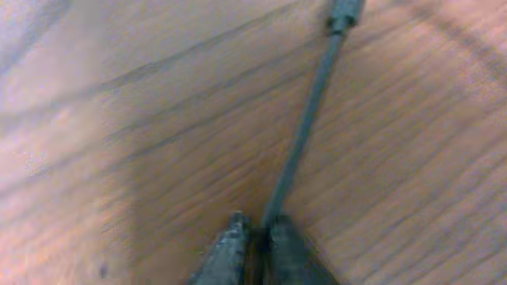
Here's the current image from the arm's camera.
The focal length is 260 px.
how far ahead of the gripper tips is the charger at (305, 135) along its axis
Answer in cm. 1.8 cm
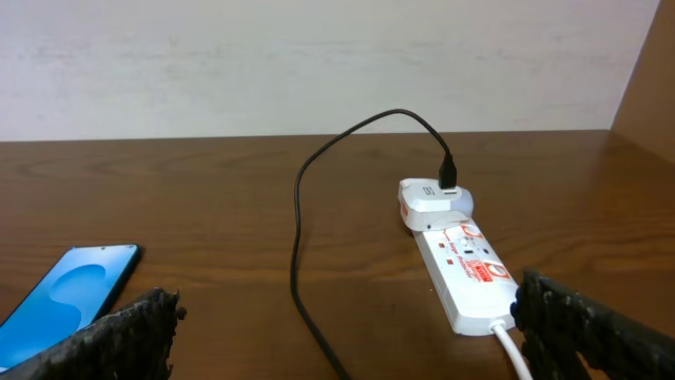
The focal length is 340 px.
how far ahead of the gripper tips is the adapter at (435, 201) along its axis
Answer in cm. 23.0 cm
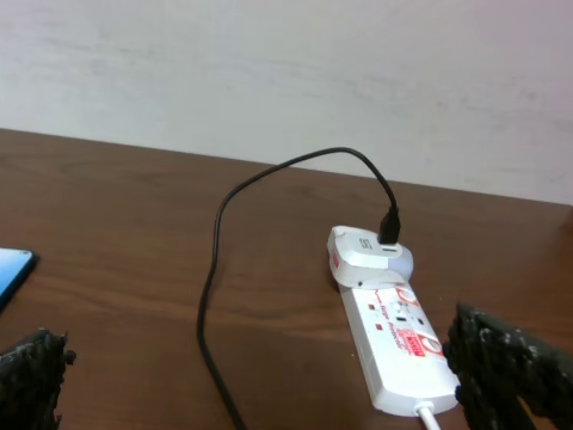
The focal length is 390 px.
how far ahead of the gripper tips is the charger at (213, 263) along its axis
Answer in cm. 26.0 cm
